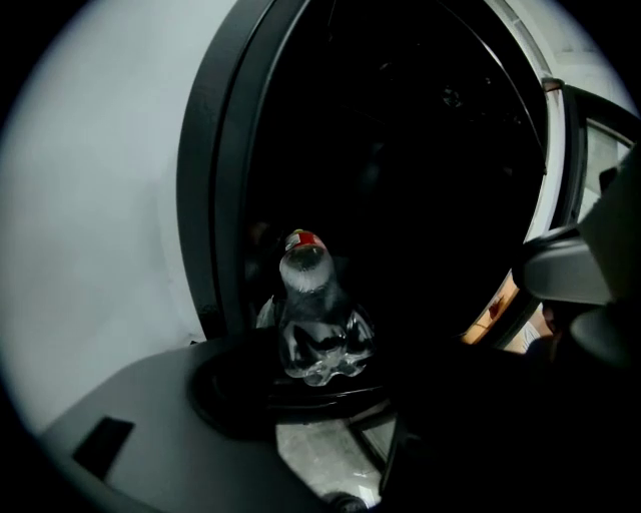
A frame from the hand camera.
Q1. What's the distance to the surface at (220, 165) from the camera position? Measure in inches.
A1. 2.2 inches

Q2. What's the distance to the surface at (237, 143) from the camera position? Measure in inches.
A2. 2.1 inches

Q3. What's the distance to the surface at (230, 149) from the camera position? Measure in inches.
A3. 2.1 inches

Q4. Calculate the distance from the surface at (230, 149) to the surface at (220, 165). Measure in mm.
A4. 9 millimetres

